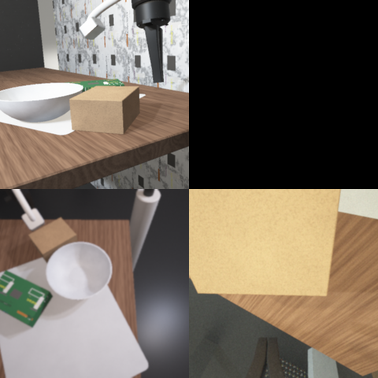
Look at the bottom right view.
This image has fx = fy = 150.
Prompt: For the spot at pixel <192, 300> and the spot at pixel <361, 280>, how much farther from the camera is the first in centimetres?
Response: Around 111.2 cm, I think.

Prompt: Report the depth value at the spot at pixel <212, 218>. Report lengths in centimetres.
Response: It's roughly 10.4 cm from the lens.

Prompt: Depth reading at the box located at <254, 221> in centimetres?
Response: The camera is 10.2 cm from the box located at <254, 221>.

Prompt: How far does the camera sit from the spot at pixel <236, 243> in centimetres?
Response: The spot at pixel <236, 243> sits about 11.1 cm away.

